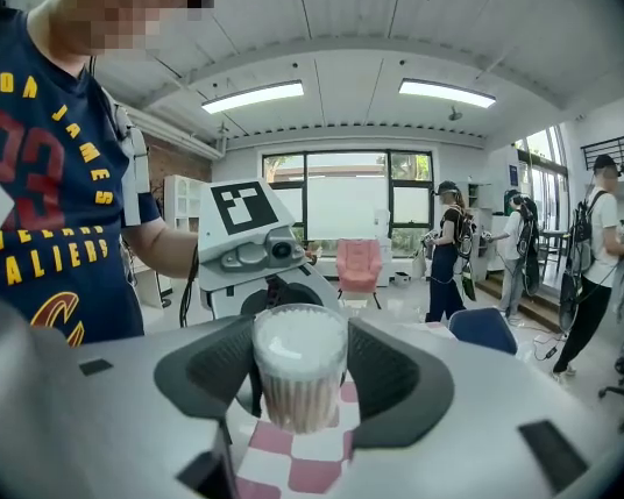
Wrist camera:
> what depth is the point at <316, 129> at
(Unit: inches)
112.1 in
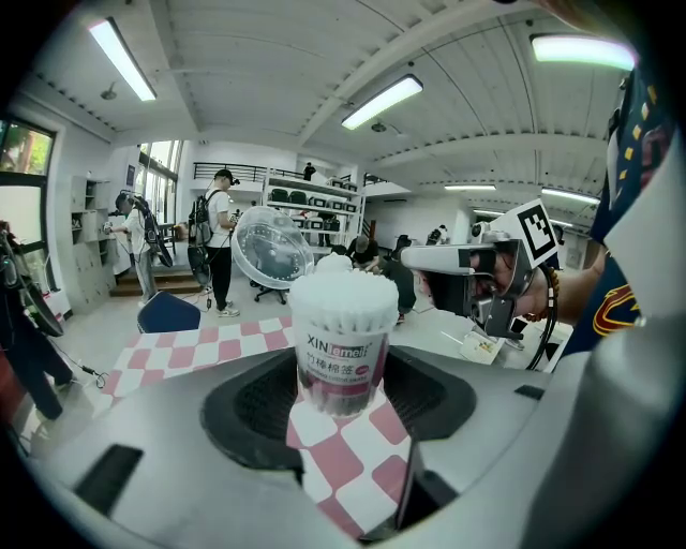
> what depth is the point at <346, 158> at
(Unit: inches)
131.8 in
